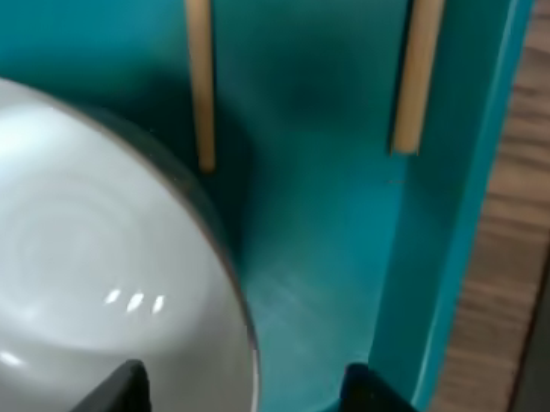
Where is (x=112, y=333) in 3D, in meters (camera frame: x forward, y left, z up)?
(0.148, 0.050, -0.039)

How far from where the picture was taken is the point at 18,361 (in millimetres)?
149

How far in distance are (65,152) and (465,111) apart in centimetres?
10.0

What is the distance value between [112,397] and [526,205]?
0.114 m

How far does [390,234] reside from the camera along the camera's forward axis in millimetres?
137

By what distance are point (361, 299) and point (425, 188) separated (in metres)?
0.037

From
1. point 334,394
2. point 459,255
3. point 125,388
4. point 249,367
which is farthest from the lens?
point 334,394

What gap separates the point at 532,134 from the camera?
129mm

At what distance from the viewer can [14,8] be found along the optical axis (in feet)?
0.402

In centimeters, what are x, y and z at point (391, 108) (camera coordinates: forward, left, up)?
(12.7, -2.9, 2.5)

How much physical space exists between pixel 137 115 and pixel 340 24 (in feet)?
0.187

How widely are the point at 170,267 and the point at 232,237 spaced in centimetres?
2.0

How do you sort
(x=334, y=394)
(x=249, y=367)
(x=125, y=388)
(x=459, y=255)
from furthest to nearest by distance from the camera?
(x=334, y=394)
(x=459, y=255)
(x=249, y=367)
(x=125, y=388)

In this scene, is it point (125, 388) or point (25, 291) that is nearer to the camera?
point (125, 388)

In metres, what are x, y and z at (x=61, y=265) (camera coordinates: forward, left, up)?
(0.140, 0.063, -0.018)

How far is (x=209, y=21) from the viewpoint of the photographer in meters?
0.120

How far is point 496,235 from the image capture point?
0.139 meters

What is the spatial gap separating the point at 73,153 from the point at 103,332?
0.188 feet

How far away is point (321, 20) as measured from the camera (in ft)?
0.396

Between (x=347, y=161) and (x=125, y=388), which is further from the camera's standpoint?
(x=347, y=161)

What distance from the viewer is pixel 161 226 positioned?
13.3 cm

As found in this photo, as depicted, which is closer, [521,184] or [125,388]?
[125,388]

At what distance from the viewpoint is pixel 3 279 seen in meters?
0.143
